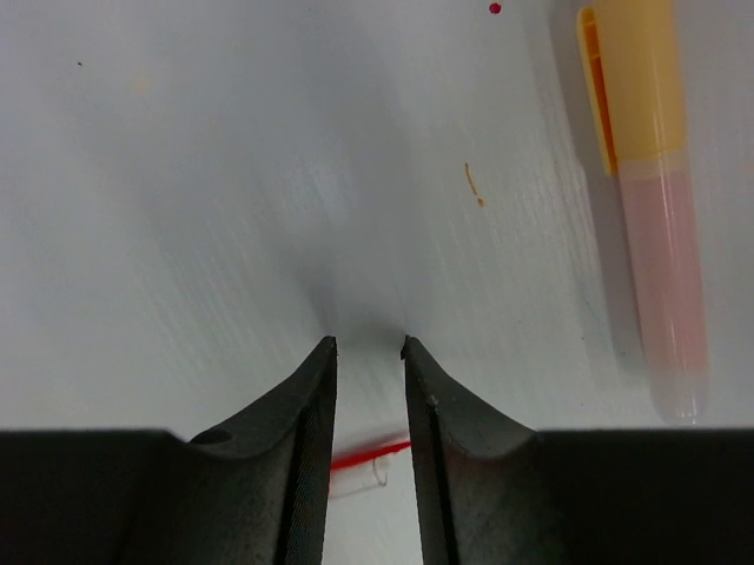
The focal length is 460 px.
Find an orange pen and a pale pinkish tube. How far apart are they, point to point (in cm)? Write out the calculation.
Orange pen: at (627, 35), depth ~ 10.2 cm
Pale pinkish tube: at (655, 187), depth ~ 11.0 cm
Gap in the image plane ~ 3.4 cm
Depth gap = 11.0 - 10.2 = 0.8 cm
Distance = sqrt(gap in the image plane**2 + depth gap**2) = sqrt(3.4**2 + 0.8**2) = 3.5 cm
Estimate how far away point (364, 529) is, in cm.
18.3
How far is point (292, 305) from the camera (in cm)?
15.3
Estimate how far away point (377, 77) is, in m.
0.126
